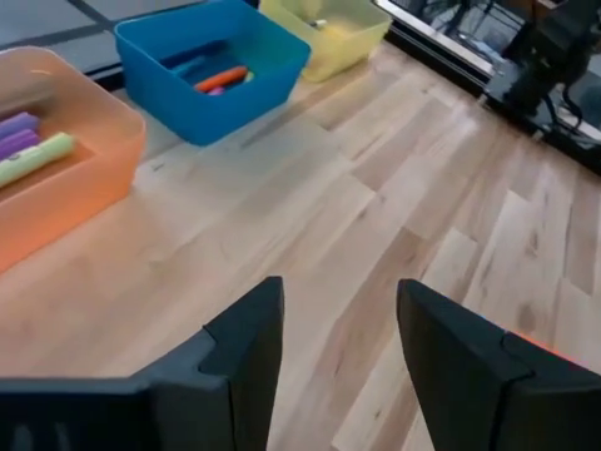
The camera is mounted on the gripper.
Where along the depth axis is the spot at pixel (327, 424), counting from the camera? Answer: About 27.6 centimetres.
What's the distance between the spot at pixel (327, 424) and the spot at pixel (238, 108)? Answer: Around 30.0 centimetres, point to point.
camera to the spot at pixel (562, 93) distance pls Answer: Maybe 63.9 centimetres.
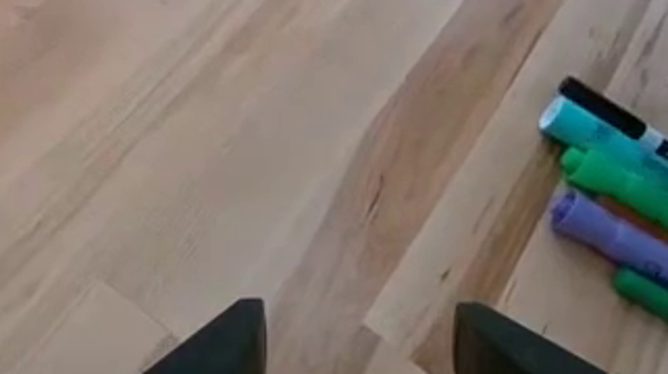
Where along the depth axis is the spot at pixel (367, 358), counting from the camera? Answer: About 25.5 centimetres.
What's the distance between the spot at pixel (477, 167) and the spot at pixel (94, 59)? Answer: Around 17.2 centimetres, point to point.
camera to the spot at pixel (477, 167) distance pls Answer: Maybe 31.2 centimetres.
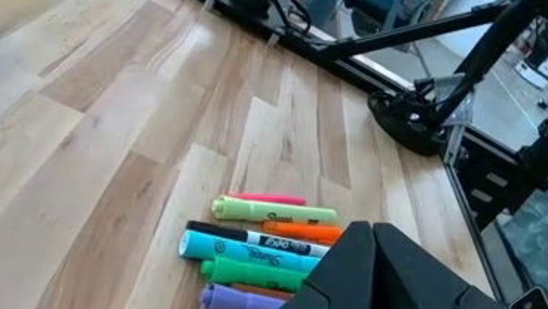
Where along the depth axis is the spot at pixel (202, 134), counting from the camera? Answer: About 47.8 centimetres.
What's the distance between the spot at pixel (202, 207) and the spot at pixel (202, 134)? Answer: Around 10.1 centimetres, point to point.
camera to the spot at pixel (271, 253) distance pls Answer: Maybe 36.6 centimetres.
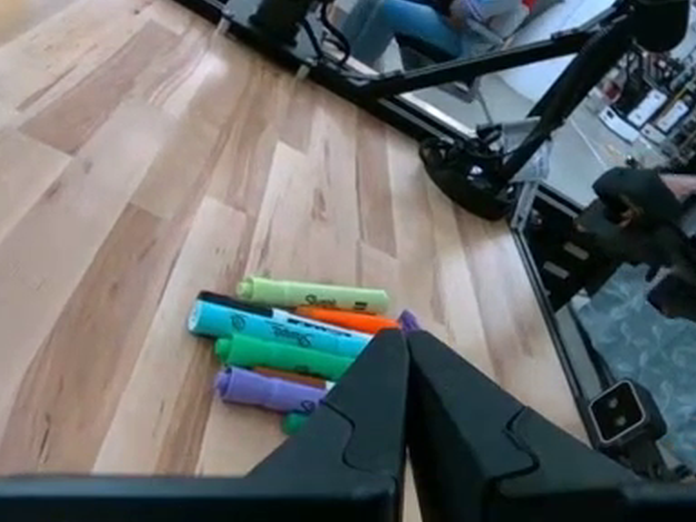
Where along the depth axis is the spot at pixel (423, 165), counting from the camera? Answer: About 74.2 centimetres.
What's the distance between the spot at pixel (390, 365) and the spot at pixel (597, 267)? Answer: Around 90.5 centimetres, point to point.
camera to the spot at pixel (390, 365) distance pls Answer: Maybe 8.8 centimetres.
